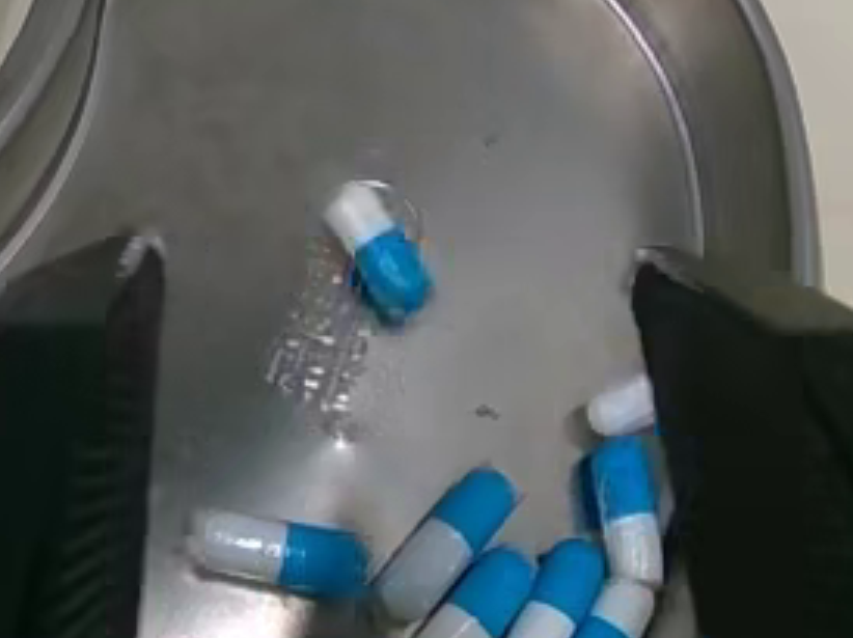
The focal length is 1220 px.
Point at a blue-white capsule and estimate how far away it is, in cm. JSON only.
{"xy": [300, 558], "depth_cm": 14.7}
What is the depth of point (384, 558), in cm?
15.1
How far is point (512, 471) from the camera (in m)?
0.16
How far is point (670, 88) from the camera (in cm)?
19.0
